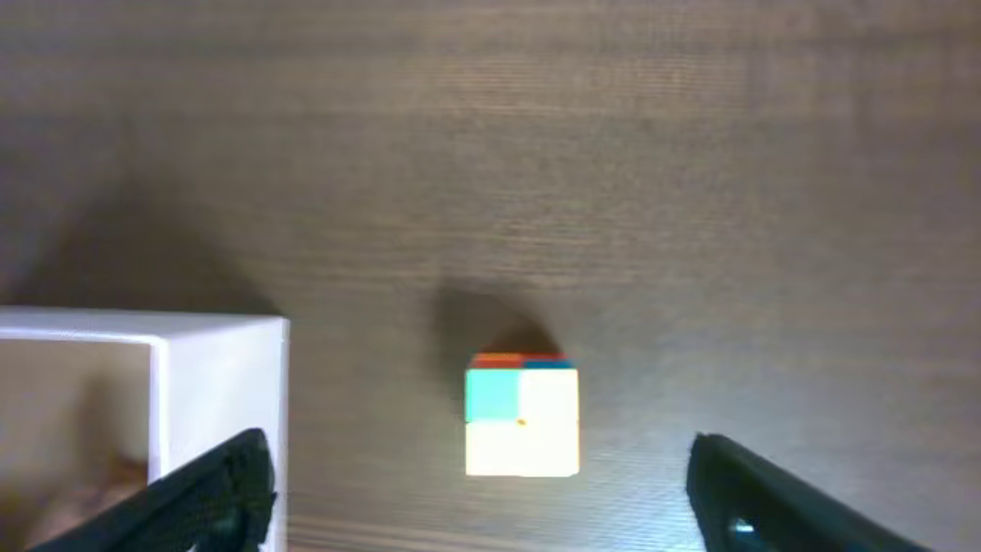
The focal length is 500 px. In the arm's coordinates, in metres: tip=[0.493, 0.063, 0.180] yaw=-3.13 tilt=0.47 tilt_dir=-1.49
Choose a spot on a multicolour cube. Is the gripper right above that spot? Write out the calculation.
Multicolour cube: pixel (523, 385)
Going straight down, the gripper lands at: (498, 352)
Error right in the picture ≈ 0.012 m
Error up in the picture ≈ -0.011 m
Picture right, in the arm's axes = (cos(yaw), sin(yaw)) = (cos(-3.13), sin(-3.13)) = (-1.000, -0.012)
Picture up, in the arm's axes = (-sin(yaw), cos(yaw)) = (0.012, -1.000)
Move = error right × picture right + error up × picture up = 0.012 × (-1.000, -0.012) + (-0.011) × (0.012, -1.000) = (-0.012, 0.011) m
Target = tip + move = (0.493, 0.063) + (-0.012, 0.011) = (0.481, 0.074) m
Length of the move = √((-0.012)² + 0.011²) = 0.016 m
Lined up (within 0.02 m)? 0.016 < 0.02, so yes
